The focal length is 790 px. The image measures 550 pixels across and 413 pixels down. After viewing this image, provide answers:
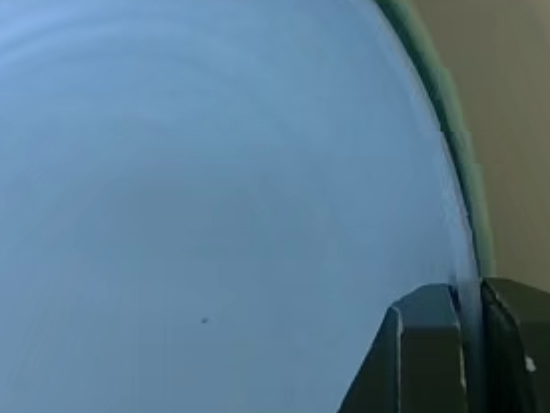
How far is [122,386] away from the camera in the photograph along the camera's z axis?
134 millimetres

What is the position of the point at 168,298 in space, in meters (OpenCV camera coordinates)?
(-0.018, 0.016, 0.134)

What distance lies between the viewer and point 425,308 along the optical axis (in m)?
0.09

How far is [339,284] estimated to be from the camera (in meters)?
0.12

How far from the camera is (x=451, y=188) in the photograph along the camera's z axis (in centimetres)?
10.5

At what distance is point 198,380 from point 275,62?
0.178ft

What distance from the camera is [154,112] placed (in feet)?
0.49

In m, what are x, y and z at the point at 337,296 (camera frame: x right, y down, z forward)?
(0.010, 0.014, 0.118)

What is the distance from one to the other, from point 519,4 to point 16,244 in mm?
104

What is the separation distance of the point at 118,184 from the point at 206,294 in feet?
0.10

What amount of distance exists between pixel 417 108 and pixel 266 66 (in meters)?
0.03

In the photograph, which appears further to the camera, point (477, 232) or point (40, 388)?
point (40, 388)

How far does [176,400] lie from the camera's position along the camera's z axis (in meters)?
0.13

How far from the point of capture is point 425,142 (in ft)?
0.36

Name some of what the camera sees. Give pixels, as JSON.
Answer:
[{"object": "pale mint green plate", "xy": [441, 96]}]

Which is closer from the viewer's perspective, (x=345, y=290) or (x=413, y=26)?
(x=345, y=290)

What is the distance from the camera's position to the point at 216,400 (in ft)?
0.41

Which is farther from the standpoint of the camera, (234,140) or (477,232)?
(234,140)
